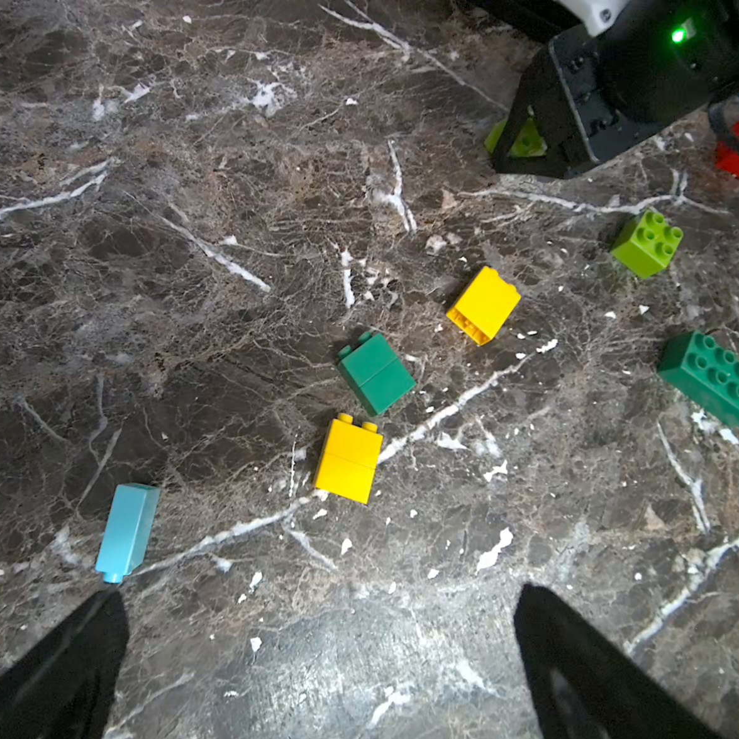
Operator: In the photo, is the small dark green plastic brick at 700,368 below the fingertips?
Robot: No
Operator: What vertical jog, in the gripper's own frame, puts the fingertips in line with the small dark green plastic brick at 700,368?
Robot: Down 1.6 in
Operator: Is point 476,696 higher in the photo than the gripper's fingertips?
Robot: No
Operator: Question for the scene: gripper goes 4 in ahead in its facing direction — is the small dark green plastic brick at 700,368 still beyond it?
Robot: Yes
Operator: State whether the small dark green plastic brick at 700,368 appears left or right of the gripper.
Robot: right
